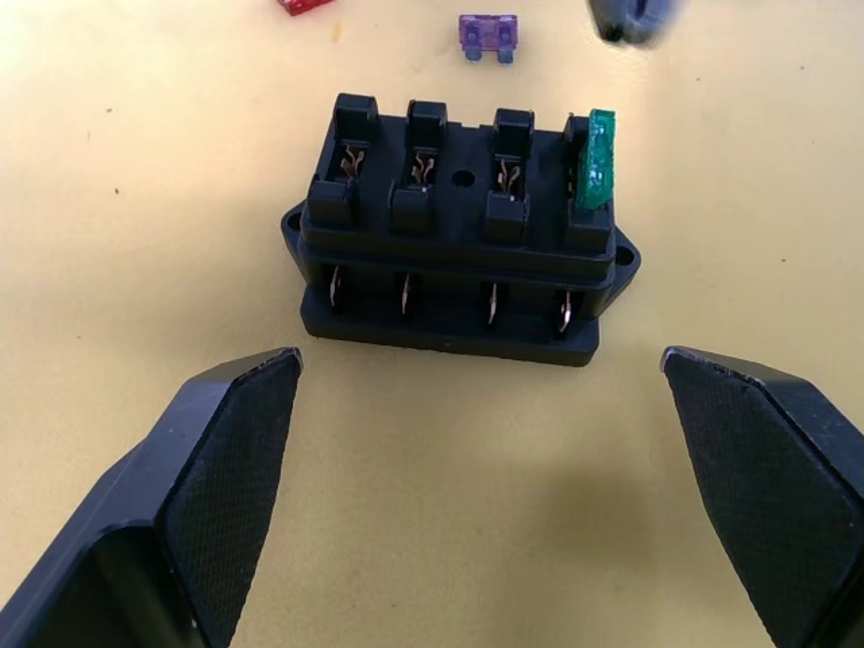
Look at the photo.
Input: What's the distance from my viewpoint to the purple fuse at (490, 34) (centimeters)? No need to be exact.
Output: 16
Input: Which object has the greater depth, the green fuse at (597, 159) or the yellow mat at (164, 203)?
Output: yellow mat
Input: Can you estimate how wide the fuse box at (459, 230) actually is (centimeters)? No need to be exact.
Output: 5
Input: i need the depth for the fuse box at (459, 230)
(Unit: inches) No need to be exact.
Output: 4
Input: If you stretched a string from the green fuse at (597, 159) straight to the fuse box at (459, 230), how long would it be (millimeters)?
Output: 28
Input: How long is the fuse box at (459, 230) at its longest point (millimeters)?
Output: 79
